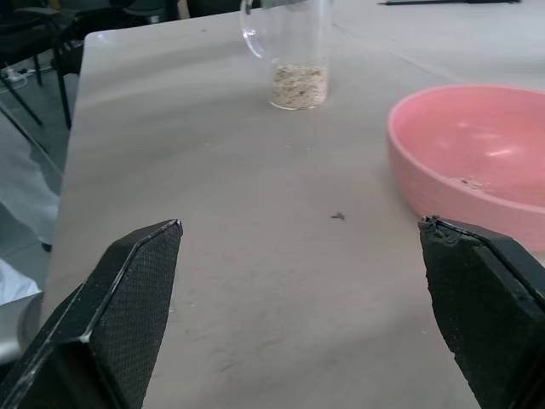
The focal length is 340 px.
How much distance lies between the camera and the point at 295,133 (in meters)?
0.300

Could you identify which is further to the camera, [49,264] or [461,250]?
[49,264]

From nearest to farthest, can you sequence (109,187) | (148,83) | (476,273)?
(476,273)
(109,187)
(148,83)

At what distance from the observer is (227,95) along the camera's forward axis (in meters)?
0.370

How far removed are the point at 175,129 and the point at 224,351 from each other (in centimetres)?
22.8

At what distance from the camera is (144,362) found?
0.072 m

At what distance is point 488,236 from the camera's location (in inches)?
2.96

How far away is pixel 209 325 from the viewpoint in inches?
6.52

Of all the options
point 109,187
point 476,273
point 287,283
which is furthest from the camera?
point 109,187

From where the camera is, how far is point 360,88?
1.170 ft

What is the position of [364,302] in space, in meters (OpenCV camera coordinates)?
(0.047, 0.049, 0.166)

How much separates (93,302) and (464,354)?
0.080 meters

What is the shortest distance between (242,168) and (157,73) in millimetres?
253

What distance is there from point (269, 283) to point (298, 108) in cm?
20.4

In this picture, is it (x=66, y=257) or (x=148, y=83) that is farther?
(x=148, y=83)

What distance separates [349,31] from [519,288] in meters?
0.532

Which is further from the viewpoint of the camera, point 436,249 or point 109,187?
point 109,187

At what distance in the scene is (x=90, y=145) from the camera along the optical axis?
0.313 meters

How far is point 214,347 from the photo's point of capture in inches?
6.16

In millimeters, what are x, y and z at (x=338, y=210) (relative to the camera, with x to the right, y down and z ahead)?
(45, 5, 217)

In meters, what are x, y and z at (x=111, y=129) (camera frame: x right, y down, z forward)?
(-0.156, -0.073, 0.331)

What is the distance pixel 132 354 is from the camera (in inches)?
2.61
